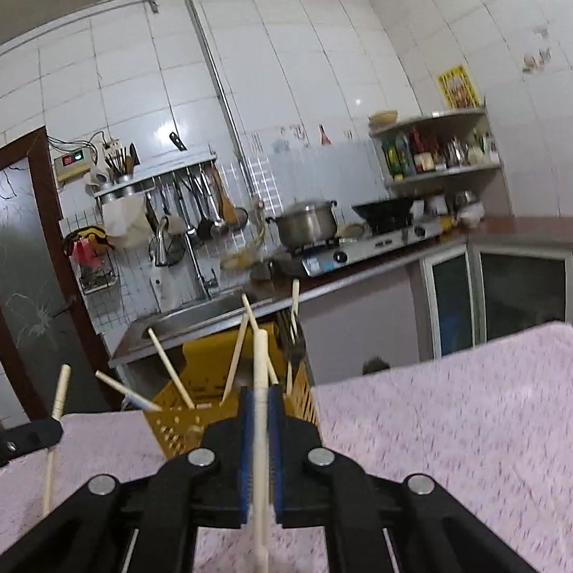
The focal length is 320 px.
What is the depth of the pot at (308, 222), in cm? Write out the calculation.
Real size ≈ 17.3 cm
Opposite edges: (299, 202), (309, 245)
Apparent size = √((309 - 299)² + (245 - 202)²) = 44 px
Depth = focal length × real size / apparent size = 320 × 17.3 / 44 = 125.8 cm
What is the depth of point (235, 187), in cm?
149.6
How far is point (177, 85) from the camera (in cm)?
132.9
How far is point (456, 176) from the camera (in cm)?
162.3
